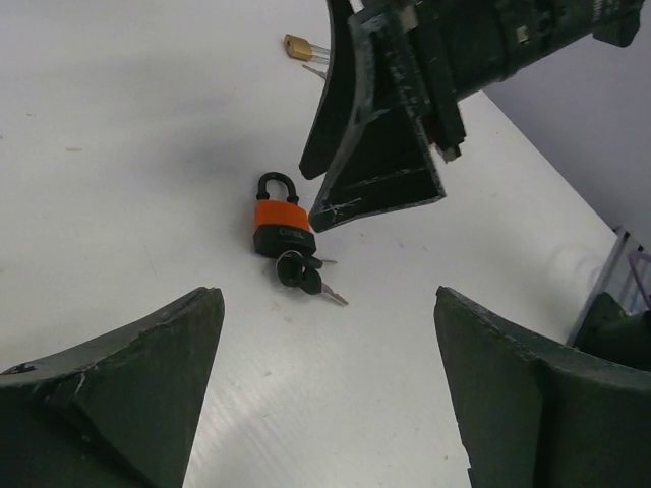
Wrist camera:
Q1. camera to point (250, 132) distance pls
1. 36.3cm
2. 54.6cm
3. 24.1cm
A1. 1

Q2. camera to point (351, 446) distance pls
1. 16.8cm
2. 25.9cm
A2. 2

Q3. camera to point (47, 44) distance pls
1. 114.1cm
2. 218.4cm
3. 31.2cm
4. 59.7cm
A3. 3

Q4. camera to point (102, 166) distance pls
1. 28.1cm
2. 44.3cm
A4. 1

